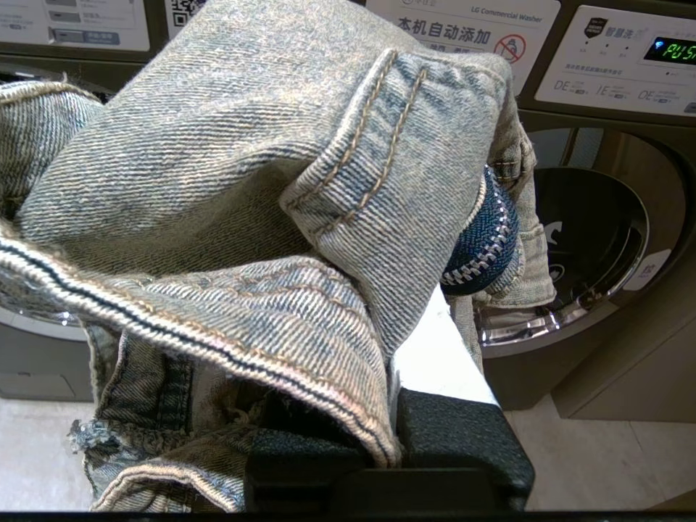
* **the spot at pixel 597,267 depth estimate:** 33.5 inches.
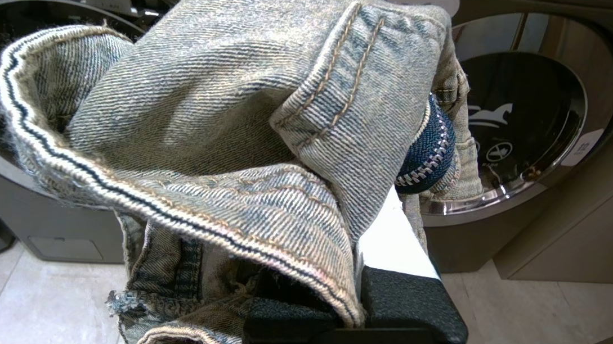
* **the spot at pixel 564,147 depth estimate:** 29.8 inches.
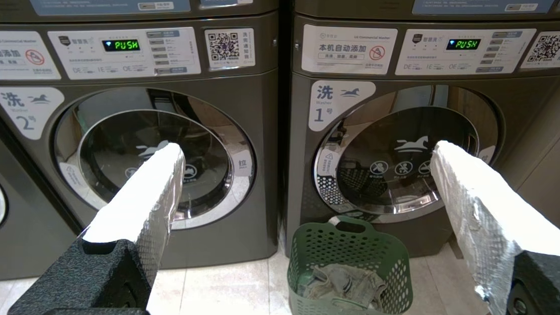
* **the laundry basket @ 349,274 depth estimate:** 47.3 inches.
